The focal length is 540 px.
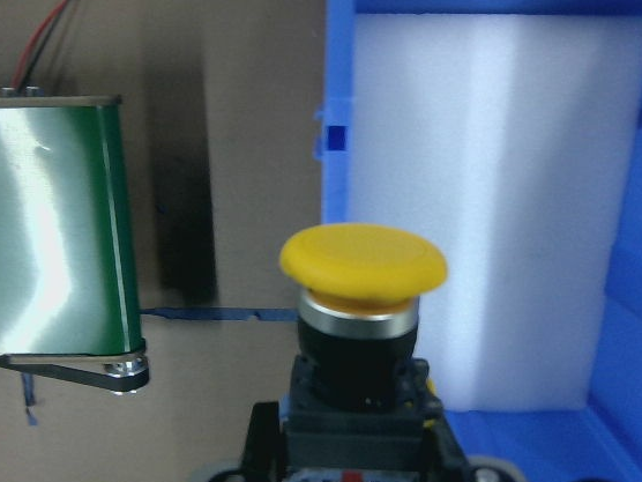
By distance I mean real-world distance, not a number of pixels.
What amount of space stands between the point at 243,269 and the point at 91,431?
191mm

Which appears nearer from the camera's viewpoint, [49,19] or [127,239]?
[127,239]

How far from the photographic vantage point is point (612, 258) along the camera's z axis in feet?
1.139

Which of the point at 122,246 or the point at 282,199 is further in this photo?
the point at 282,199

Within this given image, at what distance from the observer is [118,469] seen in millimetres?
442

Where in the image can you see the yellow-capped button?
[363, 266]

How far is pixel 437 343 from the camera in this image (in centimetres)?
36.8

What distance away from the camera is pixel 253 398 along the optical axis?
42.0 centimetres

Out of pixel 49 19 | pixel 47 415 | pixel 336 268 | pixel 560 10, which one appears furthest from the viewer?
pixel 47 415

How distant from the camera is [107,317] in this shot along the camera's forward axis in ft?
1.052

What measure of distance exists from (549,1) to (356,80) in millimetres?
113

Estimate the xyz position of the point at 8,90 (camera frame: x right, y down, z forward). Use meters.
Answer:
(-0.207, -0.099, 0.348)

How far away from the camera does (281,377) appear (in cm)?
41.4

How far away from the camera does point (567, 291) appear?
0.357 m

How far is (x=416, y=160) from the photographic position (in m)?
0.332

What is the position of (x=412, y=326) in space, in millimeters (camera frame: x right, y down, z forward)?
(23, 21, 135)

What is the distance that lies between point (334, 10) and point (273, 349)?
25.2cm

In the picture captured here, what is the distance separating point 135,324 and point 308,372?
22.0cm
